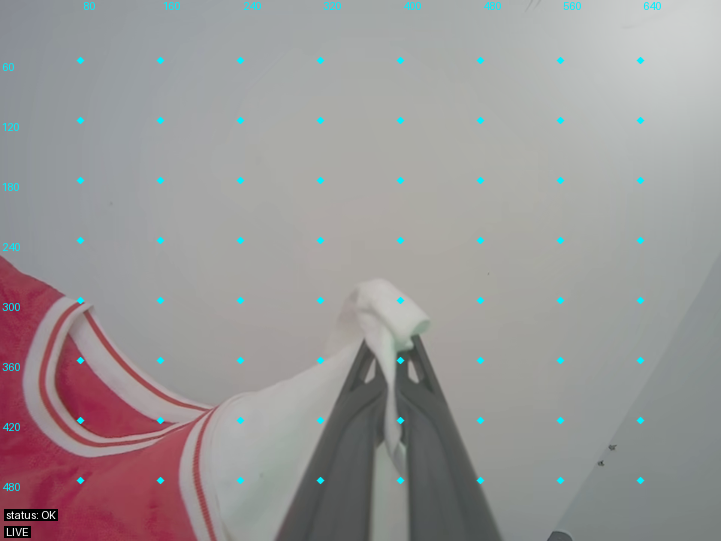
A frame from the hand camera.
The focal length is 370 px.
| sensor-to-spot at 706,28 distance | 11 inches. |
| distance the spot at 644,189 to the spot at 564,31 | 6 inches. |
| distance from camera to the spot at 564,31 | 13 inches. |
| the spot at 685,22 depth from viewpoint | 12 inches. |
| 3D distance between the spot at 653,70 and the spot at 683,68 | 1 inch. |
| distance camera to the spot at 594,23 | 12 inches. |
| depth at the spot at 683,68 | 12 inches. |
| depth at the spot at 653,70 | 12 inches. |
